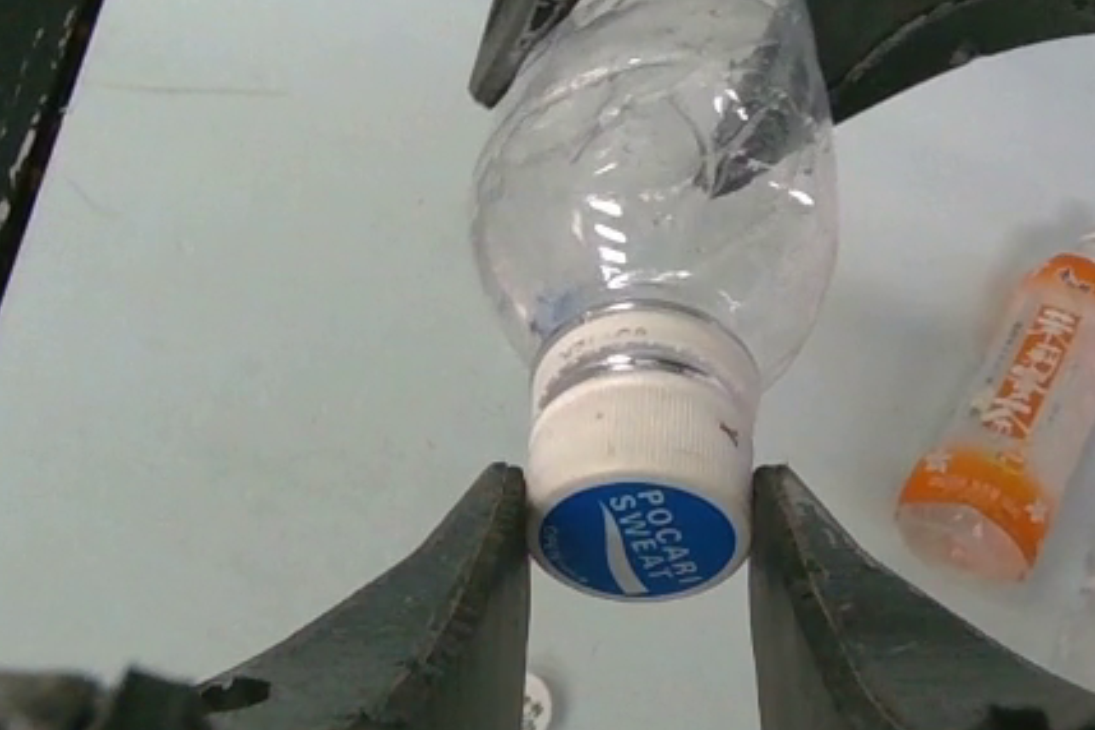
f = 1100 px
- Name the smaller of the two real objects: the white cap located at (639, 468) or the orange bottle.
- the white cap
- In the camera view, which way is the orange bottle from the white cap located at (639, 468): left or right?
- right
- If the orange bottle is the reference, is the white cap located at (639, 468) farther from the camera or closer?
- closer
